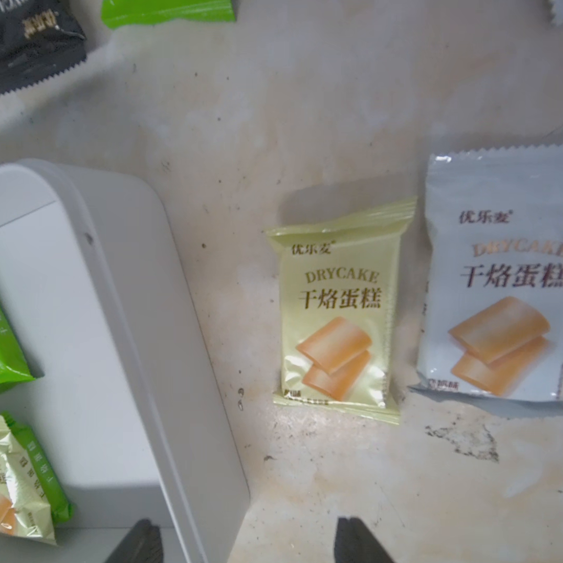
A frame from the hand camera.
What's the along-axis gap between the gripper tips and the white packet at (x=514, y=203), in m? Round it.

~0.06 metres

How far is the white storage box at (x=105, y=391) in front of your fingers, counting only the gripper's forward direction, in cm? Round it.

~10 centimetres

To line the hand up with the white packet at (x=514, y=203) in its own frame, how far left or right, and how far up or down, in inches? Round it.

Right by 3 inches, then up by 3 inches

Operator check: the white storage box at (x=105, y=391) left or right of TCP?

Left

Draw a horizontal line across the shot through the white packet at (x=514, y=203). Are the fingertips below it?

Yes

